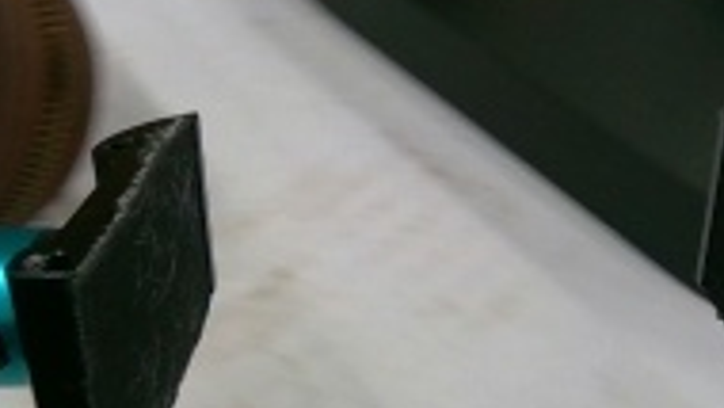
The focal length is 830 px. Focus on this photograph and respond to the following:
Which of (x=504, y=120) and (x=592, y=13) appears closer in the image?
(x=504, y=120)

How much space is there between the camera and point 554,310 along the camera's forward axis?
0.200m

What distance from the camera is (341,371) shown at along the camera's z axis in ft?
0.623

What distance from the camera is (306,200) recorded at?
0.746 ft

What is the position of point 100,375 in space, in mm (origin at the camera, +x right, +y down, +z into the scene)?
(-25, 16, 79)

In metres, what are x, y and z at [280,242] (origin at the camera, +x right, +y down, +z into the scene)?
(-0.021, 0.010, 0.217)

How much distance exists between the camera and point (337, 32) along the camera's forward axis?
28.1 cm

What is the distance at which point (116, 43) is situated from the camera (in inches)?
10.98

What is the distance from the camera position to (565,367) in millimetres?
189

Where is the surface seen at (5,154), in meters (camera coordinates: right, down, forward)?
(-0.078, -0.011, 0.184)

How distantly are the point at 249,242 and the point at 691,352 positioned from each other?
0.112 meters

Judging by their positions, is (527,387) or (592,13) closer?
(527,387)

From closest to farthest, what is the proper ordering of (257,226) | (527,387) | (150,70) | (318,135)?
(527,387), (257,226), (318,135), (150,70)

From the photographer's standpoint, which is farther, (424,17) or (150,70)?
(150,70)

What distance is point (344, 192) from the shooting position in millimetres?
230

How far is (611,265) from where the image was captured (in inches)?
8.26

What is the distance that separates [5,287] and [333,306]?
0.413 feet

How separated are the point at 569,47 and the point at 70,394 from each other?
22.8cm

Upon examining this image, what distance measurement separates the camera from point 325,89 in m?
0.260

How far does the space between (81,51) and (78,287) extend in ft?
0.464

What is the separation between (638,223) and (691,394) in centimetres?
4.5

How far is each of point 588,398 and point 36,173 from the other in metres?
0.137

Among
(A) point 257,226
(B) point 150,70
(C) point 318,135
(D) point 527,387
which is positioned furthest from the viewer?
(B) point 150,70
